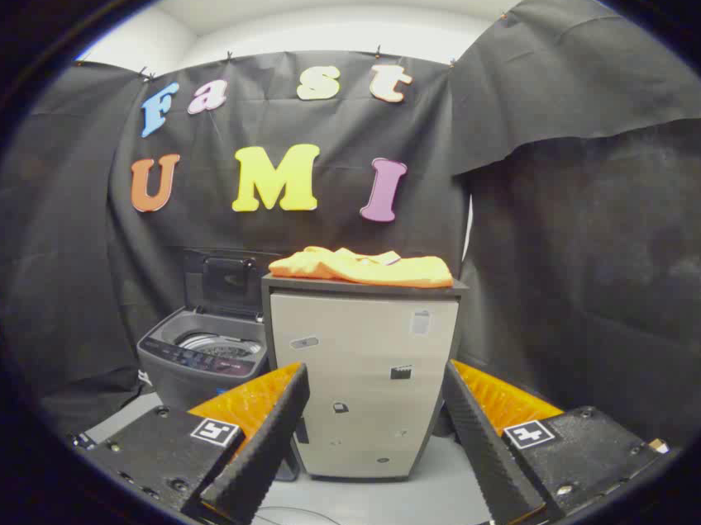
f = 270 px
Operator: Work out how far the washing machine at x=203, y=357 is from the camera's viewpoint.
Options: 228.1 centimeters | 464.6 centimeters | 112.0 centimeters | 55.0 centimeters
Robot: 55.0 centimeters
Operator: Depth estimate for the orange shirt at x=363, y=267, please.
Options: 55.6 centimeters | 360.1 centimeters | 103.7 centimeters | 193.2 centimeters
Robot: 55.6 centimeters
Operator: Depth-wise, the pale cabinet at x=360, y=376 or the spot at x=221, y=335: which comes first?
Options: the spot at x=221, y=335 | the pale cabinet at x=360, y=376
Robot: the pale cabinet at x=360, y=376
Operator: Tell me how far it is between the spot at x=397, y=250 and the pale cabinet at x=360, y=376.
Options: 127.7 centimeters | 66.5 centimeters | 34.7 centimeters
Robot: 66.5 centimeters
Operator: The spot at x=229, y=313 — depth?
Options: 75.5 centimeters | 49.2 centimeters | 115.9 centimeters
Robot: 75.5 centimeters
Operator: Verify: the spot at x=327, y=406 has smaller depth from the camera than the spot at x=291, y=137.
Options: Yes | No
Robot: Yes
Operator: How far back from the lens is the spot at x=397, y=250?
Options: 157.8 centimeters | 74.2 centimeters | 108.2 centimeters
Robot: 108.2 centimeters
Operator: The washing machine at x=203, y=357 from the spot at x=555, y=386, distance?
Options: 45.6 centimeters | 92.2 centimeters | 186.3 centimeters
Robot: 92.2 centimeters
